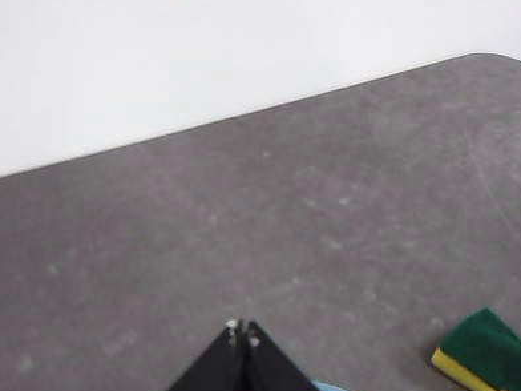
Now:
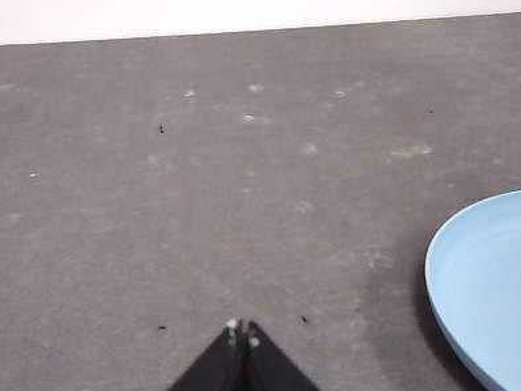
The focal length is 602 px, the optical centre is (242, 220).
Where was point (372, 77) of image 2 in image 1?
[82, 244]
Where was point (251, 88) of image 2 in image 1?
out of view
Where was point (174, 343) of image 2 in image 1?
out of view
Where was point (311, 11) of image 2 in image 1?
[15, 163]
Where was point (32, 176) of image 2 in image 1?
out of view
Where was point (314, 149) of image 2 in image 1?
[29, 366]
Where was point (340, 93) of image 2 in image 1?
[52, 275]
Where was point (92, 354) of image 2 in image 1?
out of view
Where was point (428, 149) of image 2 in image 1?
[134, 338]
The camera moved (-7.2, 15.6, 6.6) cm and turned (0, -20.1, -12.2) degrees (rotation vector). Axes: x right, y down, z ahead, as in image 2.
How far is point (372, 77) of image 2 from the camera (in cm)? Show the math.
In image 1: (82, 244)
Lens distortion: small
With the camera's turn undone = (82, 244) rotated by (0, 20.1, 12.2) degrees = (294, 232)
Parallax in y = 232 - 77 = 155 px
Pixels from centre = 232 - 220 = 12 px
Depth = (focal length × move down - pixels from centre × move ahead) / parallax = (602 × 15.6 - 12 × 6.6) / 155 = (9391.2 - 79.2) / 155 = 9312 / 155 = 60.1 cm
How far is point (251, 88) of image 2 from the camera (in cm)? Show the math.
In image 1: out of view, so can't triangulate
Depth ≈ 58.2 cm
